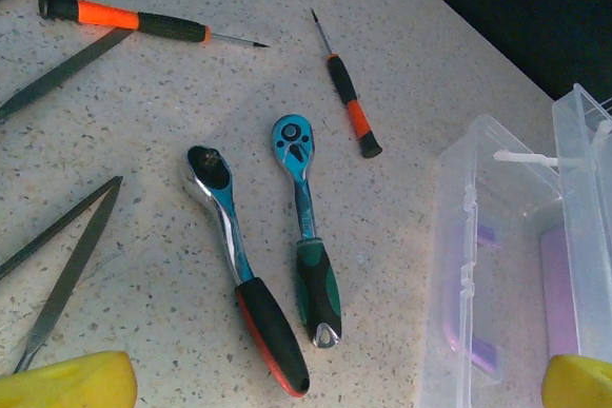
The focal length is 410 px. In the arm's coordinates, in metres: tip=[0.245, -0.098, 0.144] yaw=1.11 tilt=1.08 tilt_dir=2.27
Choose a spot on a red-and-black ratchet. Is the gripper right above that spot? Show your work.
Red-and-black ratchet: pixel (248, 290)
Where the gripper would land: (169, 403)
Offset right in the picture: about 0.027 m
Offset up in the picture: about 0.057 m
Picture right, in the arm's axes = (cos(yaw), sin(yaw)) = (cos(1.11), sin(1.11)) = (0.445, 0.896)
Picture up, in the arm's axes = (-sin(yaw), cos(yaw)) = (-0.896, 0.445)
Move = offset right * picture right + offset up * picture up = 0.027 * (0.445, 0.896) + 0.057 * (-0.896, 0.445) = (-0.039, 0.050) m
Target = tip + move = (0.245, -0.098) + (-0.039, 0.050) = (0.206, -0.048) m
Length of the move = sqrt((-0.039)^2 + 0.050^2) = 0.063 m
Lined up (within 0.02 m)? 0.063 >= 0.02, so no
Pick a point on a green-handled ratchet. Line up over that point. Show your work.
Green-handled ratchet: pixel (309, 227)
Where the gripper would land: (169, 403)
Offset right in the picture: about 0.062 m
Offset up in the picture: about 0.103 m
Picture right, in the arm's axes = (cos(yaw), sin(yaw)) = (cos(1.11), sin(1.11)) = (0.445, 0.896)
Picture up, in the arm's axes = (-sin(yaw), cos(yaw)) = (-0.896, 0.445)
Move = offset right * picture right + offset up * picture up = 0.062 * (0.445, 0.896) + 0.103 * (-0.896, 0.445) = (-0.065, 0.101) m
Target = tip + move = (0.245, -0.098) + (-0.065, 0.101) = (0.180, 0.003) m
Length of the move = sqrt((-0.065)^2 + 0.101^2) = 0.120 m
Lined up before moving (within 0.02 m)? 0.120 >= 0.02, so no
